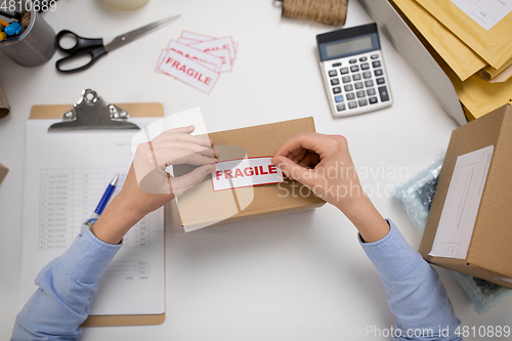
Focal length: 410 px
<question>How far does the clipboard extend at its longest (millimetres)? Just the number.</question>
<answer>351</answer>
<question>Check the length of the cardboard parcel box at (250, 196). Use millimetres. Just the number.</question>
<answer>198</answer>
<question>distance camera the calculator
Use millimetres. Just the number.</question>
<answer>621</answer>
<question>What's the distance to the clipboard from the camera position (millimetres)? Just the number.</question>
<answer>613</answer>
